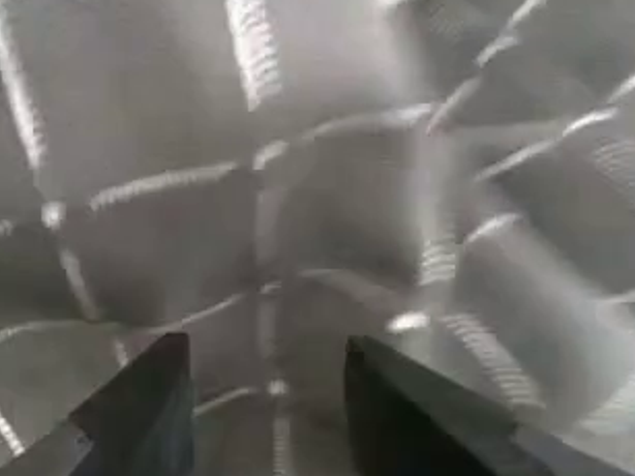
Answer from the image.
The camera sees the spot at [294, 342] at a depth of 0.114 m.
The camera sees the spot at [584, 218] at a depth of 0.123 m.
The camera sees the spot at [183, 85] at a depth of 0.097 m.
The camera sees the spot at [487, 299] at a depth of 0.120 m.
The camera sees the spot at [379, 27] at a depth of 0.104 m.
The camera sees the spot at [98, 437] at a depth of 0.066 m.
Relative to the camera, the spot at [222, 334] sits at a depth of 0.111 m.
